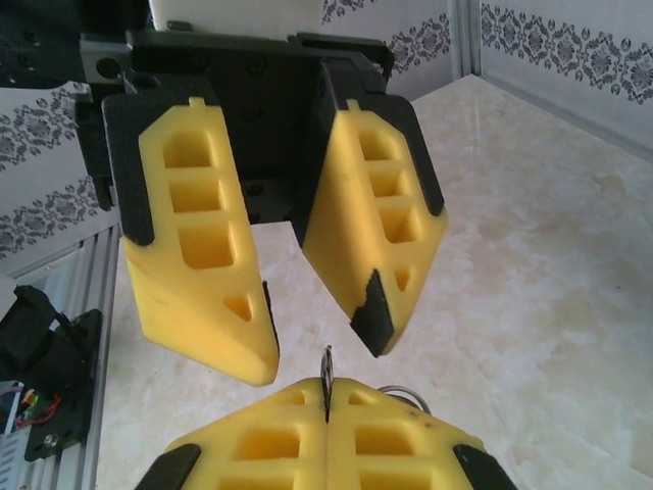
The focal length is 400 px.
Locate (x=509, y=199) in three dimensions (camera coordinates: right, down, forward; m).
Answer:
(0.227, -0.062, 0.495)

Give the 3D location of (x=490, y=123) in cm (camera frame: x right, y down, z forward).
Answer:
(25.1, -19.4, 61.3)

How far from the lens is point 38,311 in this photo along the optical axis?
0.443 metres

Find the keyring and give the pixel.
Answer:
(327, 370)

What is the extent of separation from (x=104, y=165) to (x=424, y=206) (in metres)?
0.097

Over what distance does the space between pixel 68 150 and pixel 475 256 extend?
24.92 inches

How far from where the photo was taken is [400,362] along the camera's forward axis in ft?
1.287

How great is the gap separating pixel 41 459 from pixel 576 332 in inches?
22.42

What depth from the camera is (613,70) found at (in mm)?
502

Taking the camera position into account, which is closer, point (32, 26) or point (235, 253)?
point (235, 253)

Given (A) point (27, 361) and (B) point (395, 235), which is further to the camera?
(A) point (27, 361)

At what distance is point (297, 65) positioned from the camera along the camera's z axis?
120 mm

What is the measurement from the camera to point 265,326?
0.083 metres

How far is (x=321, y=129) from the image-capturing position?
0.409 feet

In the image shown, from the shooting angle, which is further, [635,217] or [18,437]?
[18,437]

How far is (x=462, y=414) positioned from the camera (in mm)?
343

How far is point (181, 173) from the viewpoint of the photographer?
0.292 ft

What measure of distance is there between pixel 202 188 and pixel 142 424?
43.1 centimetres
